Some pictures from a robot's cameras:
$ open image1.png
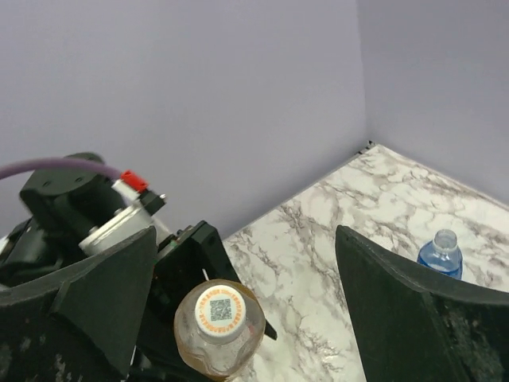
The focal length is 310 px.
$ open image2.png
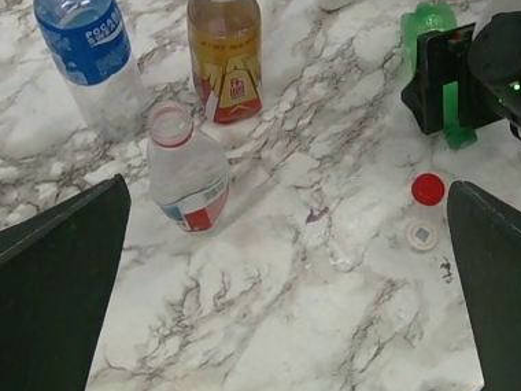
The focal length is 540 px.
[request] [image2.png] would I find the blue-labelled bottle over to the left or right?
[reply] left
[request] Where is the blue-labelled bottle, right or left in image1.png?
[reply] right
